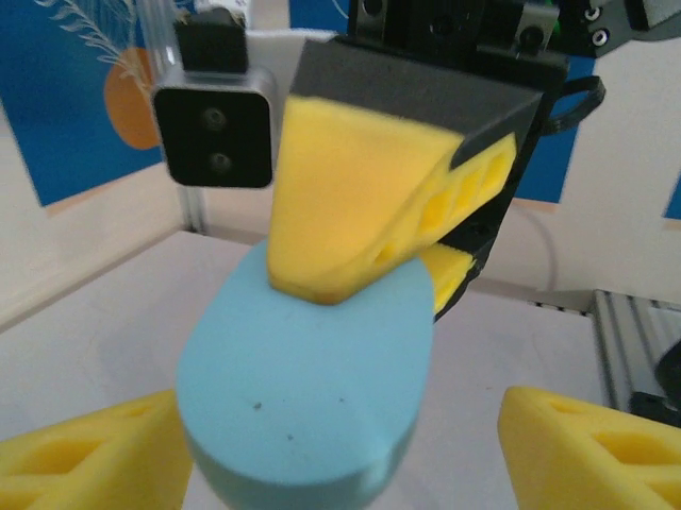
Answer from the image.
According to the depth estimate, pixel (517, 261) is 64.7 cm from the camera.
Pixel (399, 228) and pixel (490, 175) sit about 3.3 cm from each other.
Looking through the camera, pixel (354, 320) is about 6.9 cm away.
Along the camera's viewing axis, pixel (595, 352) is 49.9 cm out.
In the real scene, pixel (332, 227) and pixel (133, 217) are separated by 75.3 cm, point to point.
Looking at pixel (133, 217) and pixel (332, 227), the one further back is pixel (133, 217).
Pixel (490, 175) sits 9.3 cm from the camera.
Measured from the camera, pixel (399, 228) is 7.3 cm away.
